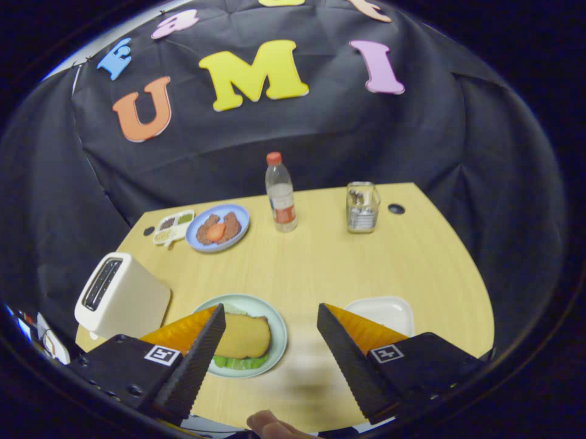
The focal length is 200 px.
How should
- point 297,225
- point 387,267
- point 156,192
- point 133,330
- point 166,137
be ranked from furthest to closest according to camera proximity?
point 156,192, point 166,137, point 297,225, point 387,267, point 133,330

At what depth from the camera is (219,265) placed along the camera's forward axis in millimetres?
458

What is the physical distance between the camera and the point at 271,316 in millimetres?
317

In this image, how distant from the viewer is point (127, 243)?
56.3cm

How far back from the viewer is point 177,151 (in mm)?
672

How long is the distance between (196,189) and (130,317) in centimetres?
68.9

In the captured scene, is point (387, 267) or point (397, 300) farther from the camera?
point (387, 267)

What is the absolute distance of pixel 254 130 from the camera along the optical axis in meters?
0.66

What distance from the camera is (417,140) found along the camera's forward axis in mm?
651

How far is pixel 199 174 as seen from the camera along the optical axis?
75.0 centimetres

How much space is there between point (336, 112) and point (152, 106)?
74.7 centimetres

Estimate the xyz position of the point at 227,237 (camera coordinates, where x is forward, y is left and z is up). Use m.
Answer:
(0.518, 0.179, -0.057)

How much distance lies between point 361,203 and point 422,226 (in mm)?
225

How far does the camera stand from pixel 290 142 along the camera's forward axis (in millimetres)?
695

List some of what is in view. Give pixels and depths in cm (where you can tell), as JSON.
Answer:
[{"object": "glass jar", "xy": [362, 207]}, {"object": "white tray", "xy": [386, 311], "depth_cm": 30.0}, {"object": "pale green plate", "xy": [276, 317], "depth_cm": 31.0}, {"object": "water bottle", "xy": [280, 193]}, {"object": "wooden table", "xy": [328, 262], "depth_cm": 43.9}, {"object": "blue plate", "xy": [218, 228], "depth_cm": 54.2}]

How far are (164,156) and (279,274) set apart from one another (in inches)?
28.94

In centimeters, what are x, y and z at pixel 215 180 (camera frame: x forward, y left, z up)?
(77.7, 32.5, 19.5)

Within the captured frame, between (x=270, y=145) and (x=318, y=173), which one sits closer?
(x=270, y=145)
